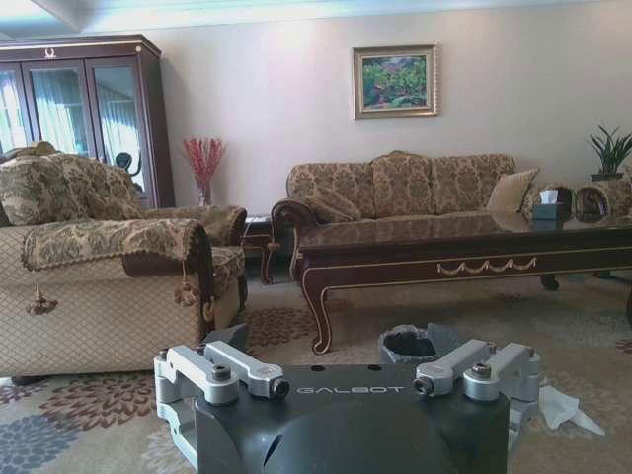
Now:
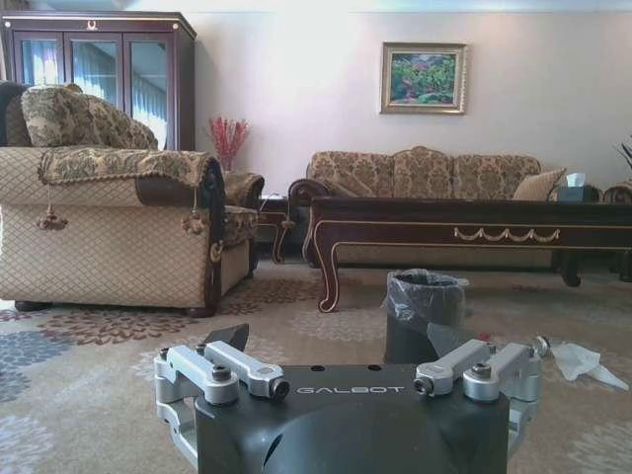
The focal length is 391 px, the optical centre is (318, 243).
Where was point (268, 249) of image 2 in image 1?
[254, 264]
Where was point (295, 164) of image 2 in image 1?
[275, 178]
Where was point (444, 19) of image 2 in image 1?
[412, 20]
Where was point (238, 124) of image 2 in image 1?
[213, 142]
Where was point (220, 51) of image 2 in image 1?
[187, 68]
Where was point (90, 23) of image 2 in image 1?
[48, 51]
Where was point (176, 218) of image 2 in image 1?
[166, 283]
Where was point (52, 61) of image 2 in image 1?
[13, 94]
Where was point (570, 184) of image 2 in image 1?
[544, 201]
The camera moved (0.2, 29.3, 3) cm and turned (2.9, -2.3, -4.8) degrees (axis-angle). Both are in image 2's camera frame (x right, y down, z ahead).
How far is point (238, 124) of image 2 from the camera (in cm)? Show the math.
Match in image 1: (213, 142)
Lens distortion: small
Without the rotation = (213, 142) rotated by (-2.9, 2.3, 4.8) degrees = (239, 156)
Shift in y = 156 - 124 = 32 px
Pixels from centre = 156 - 243 = -87 px
Depth = (focal length * move down - pixels from centre * move ahead) / shift = (391 * 29.3 - (-87) * 3) / 32 = (11456.3 - (-261)) / 32 = 11717.3 / 32 = 366.2 cm
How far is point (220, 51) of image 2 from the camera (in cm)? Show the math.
Match in image 1: (187, 68)
Lens distortion: small
Without the rotation = (187, 68) rotated by (-2.9, 2.3, 4.8) degrees = (221, 84)
Shift in y = 84 - 51 = 33 px
Pixels from centre = 84 - 243 = -159 px
Depth = (focal length * move down - pixels from centre * move ahead) / shift = (391 * 29.3 - (-159) * 3) / 33 = (11456.3 - (-477)) / 33 = 11933.3 / 33 = 361.6 cm
